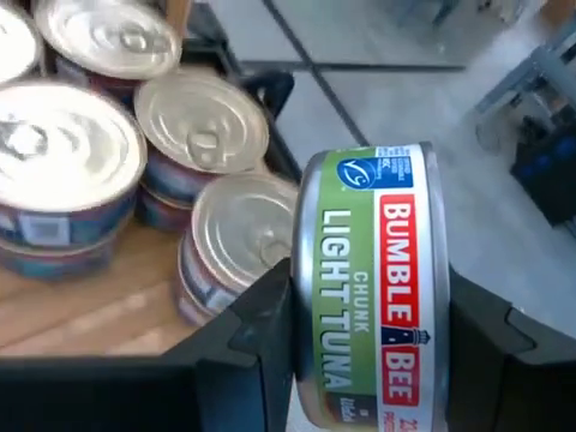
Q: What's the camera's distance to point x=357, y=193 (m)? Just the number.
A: 0.087
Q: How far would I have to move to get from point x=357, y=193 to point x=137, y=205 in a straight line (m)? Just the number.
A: 0.228
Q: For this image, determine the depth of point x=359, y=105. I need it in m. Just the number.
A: 1.976
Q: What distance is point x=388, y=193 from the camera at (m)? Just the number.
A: 0.085
